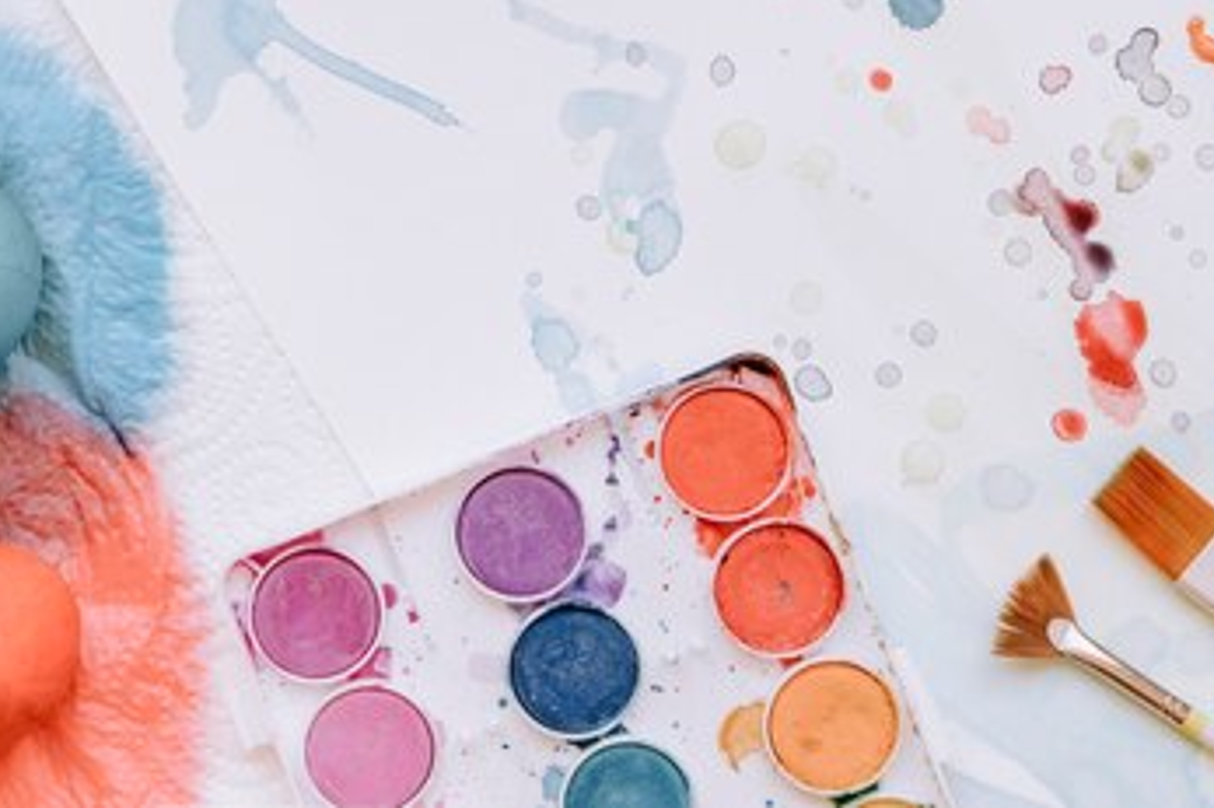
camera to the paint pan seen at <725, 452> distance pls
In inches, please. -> 27.8 inches.
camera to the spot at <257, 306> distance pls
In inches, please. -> 28.5 inches.
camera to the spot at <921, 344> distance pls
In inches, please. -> 28.3 inches.
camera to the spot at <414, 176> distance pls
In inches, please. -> 28.6 inches.
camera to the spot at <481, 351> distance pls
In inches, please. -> 28.4 inches.
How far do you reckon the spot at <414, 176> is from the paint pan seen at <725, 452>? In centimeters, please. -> 9.3 centimeters.
